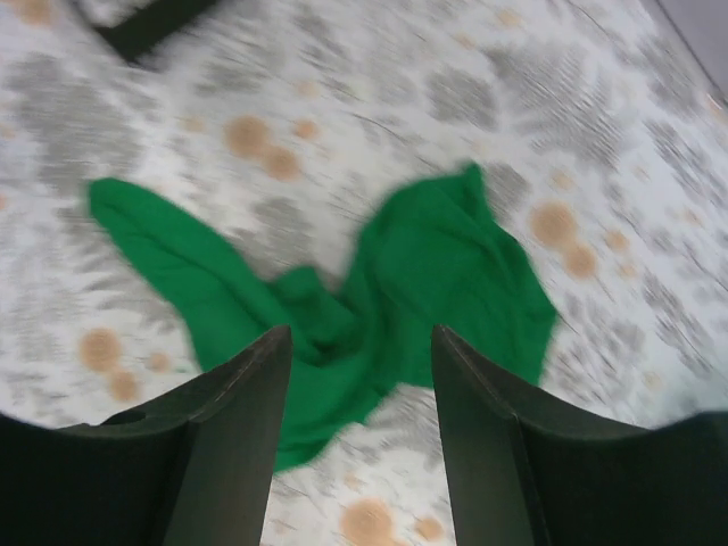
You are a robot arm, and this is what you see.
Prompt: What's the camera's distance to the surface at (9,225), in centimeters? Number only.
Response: 41.4

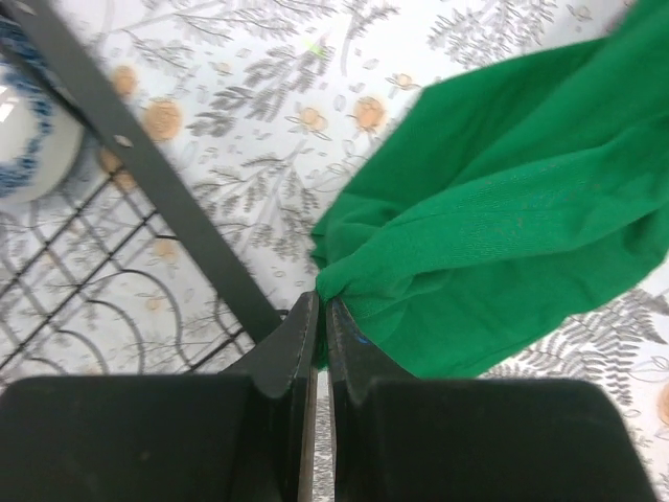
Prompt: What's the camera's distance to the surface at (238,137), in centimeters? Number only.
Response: 27.7

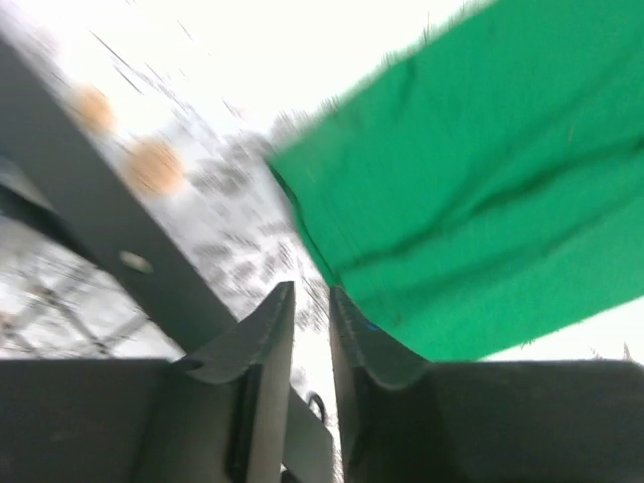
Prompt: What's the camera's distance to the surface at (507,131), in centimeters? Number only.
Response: 20.3

